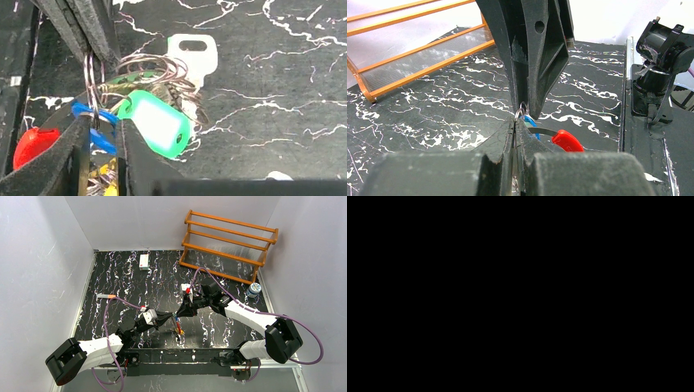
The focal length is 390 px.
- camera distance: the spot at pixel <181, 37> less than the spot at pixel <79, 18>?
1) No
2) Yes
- 1) No
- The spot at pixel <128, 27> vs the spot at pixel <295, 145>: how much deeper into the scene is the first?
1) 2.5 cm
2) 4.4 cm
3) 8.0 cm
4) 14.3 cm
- 2) 4.4 cm
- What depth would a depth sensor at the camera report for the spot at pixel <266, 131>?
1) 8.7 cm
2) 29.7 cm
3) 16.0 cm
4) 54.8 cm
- 2) 29.7 cm
